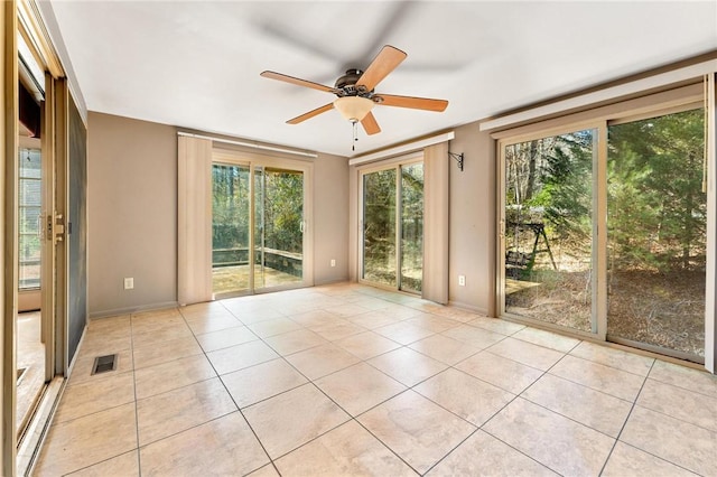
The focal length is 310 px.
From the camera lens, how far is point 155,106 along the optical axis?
3.16m

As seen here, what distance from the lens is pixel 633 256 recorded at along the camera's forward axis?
2602 mm

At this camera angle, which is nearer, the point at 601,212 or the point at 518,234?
the point at 601,212

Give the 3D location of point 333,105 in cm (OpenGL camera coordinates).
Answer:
(-20, 103, -239)

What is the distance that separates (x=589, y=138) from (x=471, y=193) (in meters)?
1.22

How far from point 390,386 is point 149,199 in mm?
3453

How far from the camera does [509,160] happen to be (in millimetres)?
3406

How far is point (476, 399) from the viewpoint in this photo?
186cm

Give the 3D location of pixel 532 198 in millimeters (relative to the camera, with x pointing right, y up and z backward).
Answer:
(1827, 417, -3211)

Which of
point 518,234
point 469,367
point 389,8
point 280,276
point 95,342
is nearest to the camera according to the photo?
point 389,8

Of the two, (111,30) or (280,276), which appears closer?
(111,30)

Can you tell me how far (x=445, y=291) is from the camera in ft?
12.9

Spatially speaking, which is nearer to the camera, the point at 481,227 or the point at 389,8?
the point at 389,8

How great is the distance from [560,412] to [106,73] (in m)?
4.01

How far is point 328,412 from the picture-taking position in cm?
173

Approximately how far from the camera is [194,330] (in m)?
2.99

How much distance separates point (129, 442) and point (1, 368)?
28.0 inches

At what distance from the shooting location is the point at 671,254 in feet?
7.97

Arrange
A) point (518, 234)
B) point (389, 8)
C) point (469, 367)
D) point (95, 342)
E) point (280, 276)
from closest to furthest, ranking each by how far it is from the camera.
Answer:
1. point (389, 8)
2. point (469, 367)
3. point (95, 342)
4. point (518, 234)
5. point (280, 276)

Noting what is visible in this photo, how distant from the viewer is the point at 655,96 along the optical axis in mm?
2418

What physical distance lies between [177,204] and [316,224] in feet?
6.64

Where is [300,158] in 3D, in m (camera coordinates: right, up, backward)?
(-0.92, 1.28, -4.89)

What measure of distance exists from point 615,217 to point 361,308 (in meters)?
2.70
